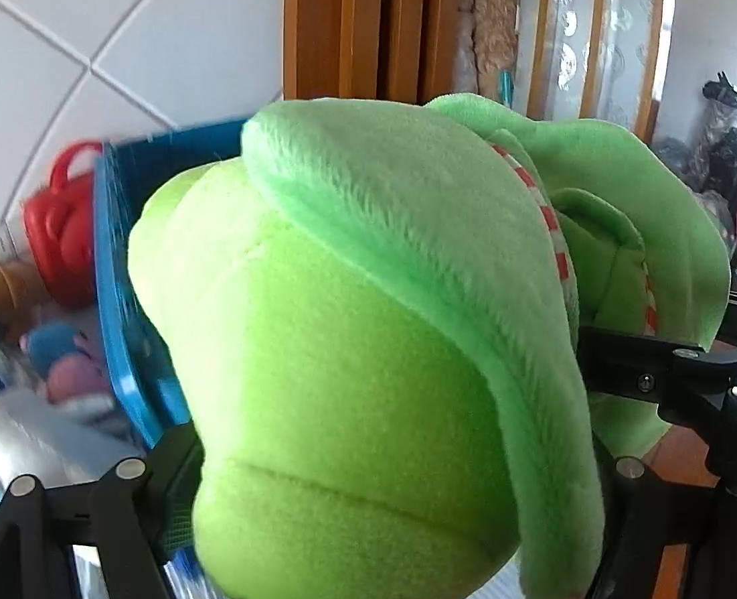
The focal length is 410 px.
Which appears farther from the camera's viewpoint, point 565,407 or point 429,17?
point 429,17

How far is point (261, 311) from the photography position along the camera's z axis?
2.96 inches

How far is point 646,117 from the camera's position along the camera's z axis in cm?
101.4

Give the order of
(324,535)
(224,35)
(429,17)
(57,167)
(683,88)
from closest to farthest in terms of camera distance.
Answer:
(324,535) < (57,167) < (224,35) < (429,17) < (683,88)

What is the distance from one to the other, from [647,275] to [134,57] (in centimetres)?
91.1

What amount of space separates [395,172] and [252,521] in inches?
2.72

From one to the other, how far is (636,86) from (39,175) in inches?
66.34

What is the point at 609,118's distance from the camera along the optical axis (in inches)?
45.56

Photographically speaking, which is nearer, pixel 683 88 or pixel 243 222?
pixel 243 222

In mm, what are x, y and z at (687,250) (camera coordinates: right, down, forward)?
(137, -19, 137)

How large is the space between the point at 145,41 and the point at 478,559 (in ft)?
3.075

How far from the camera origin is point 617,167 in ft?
0.510

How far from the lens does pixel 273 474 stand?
7.0 cm

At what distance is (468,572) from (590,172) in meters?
0.164

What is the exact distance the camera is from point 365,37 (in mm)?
804

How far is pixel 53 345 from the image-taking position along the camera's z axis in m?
0.486

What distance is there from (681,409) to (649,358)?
1.8 centimetres

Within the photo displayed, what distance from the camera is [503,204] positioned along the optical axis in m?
0.082

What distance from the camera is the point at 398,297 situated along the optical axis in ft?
0.227

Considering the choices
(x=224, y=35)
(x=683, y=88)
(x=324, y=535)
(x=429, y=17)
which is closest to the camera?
(x=324, y=535)

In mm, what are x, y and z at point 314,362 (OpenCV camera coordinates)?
(-10, 11, 72)

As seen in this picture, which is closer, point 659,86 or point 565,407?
point 565,407

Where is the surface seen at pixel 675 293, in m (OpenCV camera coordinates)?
(0.120, 0.000, 0.129)
